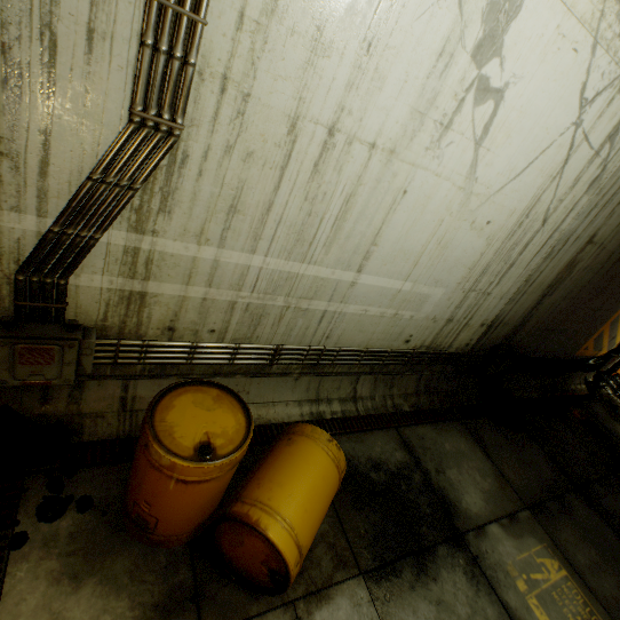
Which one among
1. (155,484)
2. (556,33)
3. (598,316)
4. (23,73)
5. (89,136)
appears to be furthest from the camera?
(598,316)

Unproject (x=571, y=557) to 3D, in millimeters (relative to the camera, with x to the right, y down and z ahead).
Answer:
(3411, 3215, 4666)

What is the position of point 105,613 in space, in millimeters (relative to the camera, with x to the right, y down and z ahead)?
(-1430, 2138, 2726)

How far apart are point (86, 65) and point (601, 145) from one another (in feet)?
16.9

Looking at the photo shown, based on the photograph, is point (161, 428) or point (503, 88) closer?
point (161, 428)

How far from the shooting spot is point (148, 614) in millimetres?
2800

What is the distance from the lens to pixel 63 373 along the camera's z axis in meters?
3.27

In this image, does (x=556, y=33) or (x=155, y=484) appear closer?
(x=155, y=484)

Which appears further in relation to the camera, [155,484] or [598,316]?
[598,316]

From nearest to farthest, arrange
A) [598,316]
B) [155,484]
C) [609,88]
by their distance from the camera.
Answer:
[155,484] → [609,88] → [598,316]

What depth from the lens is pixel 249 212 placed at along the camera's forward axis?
3119 mm

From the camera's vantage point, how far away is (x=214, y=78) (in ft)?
7.95

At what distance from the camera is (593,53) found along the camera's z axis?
10.7 ft

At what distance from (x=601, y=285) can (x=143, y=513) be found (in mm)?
7701

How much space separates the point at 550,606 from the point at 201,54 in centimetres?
619

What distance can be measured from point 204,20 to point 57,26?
0.78m

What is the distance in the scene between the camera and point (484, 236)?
4.38 metres

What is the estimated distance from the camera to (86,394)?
3.71 meters

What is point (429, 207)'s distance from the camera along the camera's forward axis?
3.78 meters

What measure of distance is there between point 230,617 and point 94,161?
11.5 ft

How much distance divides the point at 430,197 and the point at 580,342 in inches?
255

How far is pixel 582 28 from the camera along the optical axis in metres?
3.07

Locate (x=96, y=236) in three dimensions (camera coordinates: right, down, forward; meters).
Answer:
(-1.57, -0.55, 2.79)
